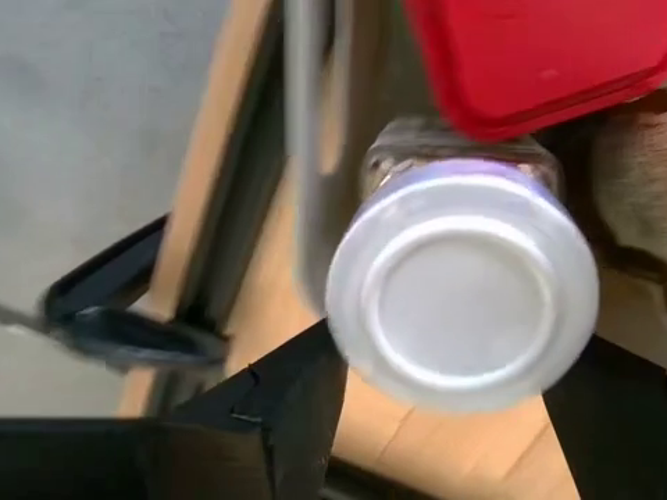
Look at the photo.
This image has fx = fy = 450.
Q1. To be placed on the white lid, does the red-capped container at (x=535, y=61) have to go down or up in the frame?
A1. Down.

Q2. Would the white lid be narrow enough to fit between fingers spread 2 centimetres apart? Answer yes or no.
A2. No.

